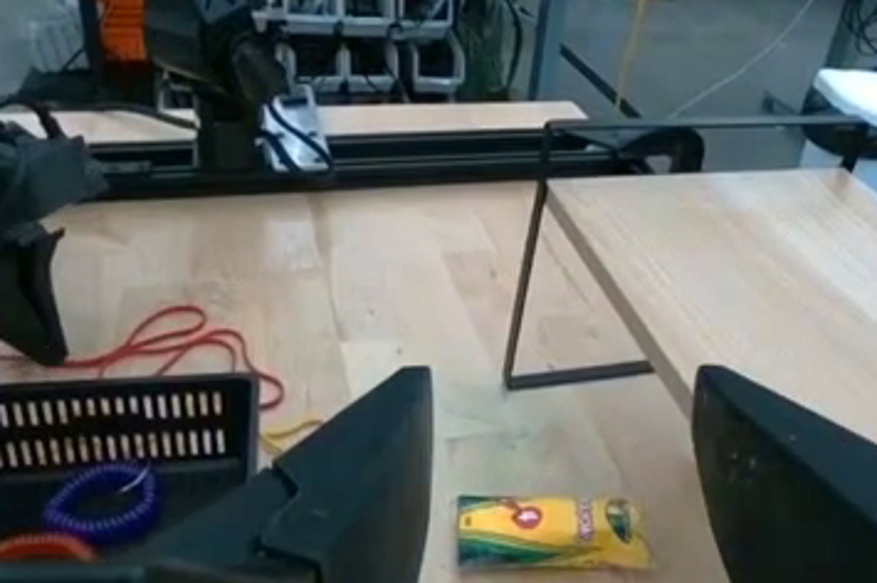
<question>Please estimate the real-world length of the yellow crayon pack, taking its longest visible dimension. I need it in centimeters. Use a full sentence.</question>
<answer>Physically, the yellow crayon pack is about 9.5 cm in length.</answer>
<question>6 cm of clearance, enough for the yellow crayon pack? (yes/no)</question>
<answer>Yes.</answer>
